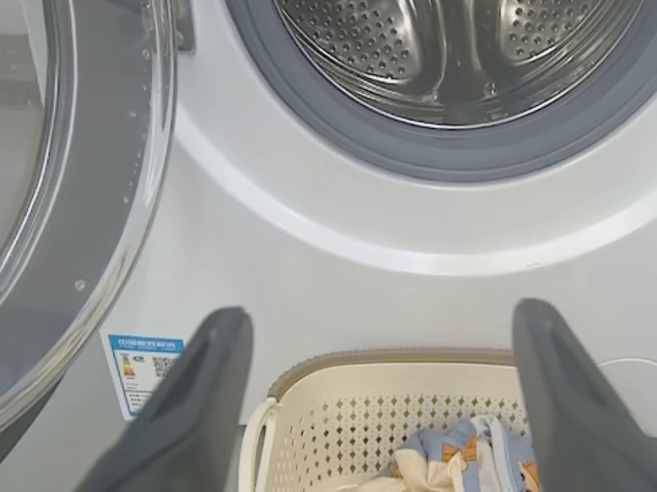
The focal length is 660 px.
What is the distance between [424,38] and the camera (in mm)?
458

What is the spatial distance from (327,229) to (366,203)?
37mm

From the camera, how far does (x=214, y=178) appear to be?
18.94 inches

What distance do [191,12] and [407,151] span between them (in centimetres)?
17.3

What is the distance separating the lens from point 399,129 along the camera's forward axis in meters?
0.48

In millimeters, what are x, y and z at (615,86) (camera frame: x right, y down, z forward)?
(198, -110, 436)

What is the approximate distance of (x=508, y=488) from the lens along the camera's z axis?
50.5 centimetres

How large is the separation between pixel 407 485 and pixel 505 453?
0.08 metres

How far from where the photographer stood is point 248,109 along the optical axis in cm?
46.6

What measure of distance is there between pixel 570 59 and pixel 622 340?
24.5cm

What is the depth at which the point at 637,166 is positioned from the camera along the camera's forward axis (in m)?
0.47

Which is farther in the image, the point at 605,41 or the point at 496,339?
the point at 496,339

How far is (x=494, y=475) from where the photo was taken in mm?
514

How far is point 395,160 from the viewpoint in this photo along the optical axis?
48.3 centimetres

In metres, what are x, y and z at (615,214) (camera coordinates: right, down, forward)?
(0.219, -0.023, 0.488)

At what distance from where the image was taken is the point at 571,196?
1.599ft

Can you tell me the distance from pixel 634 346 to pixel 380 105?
30.0cm

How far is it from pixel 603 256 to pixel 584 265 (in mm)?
16

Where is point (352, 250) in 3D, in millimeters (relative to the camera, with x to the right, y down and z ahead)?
(19, 4, 516)
